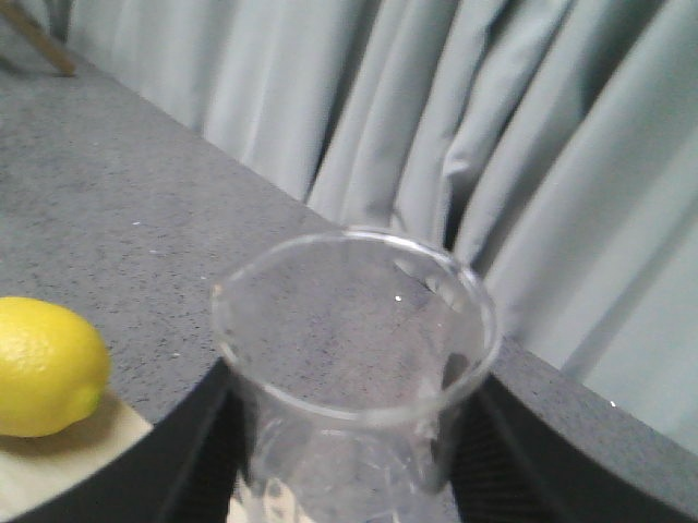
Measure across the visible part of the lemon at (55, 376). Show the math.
Real size ≈ 6.3 cm
Edge pixels: (55, 304), (55, 432)
Size in pixels = 432 - 304 = 128 px
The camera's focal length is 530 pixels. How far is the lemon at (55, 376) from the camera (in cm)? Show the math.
Depth = focal length × real size / size in pixels = 530 × 6.3 / 128 = 26.1 cm
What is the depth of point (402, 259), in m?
0.105
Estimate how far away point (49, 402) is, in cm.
25.3
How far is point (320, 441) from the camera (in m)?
0.088
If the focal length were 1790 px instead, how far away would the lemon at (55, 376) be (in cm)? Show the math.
Depth = focal length × real size / size in pixels = 1790 × 6.3 / 128 = 88.1 cm
